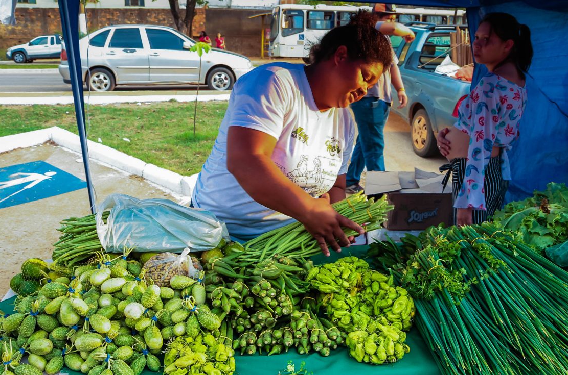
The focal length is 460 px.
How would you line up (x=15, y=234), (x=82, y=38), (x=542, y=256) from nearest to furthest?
(x=542, y=256) → (x=15, y=234) → (x=82, y=38)

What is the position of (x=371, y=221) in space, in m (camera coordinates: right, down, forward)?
(0.37, 0.14, 1.94)

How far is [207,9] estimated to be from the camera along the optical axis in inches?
1071

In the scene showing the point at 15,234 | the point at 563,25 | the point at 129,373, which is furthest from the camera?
the point at 15,234

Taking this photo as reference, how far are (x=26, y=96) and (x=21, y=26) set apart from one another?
69.5 feet

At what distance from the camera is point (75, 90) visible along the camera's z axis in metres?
3.32

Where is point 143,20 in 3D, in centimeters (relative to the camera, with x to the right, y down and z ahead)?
(-859, -1026, 2822)

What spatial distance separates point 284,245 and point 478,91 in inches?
62.6

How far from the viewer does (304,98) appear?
6.54 feet

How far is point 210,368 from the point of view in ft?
4.54

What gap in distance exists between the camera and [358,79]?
1881 millimetres

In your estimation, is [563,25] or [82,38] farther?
[82,38]

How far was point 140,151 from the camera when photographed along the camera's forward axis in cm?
696

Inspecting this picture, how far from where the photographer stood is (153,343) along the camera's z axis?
1.44 m

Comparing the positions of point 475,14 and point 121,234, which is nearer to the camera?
point 121,234

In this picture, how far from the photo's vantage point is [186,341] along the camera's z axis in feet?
4.77

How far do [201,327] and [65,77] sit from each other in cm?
1265

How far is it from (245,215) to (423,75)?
5775 millimetres

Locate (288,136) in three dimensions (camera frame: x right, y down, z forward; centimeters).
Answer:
(2, -22, 198)

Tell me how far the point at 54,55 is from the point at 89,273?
24.3 m

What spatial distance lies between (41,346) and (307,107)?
1.31 m

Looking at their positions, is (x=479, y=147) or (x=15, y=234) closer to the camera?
(x=479, y=147)

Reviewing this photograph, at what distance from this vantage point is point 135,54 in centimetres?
1171
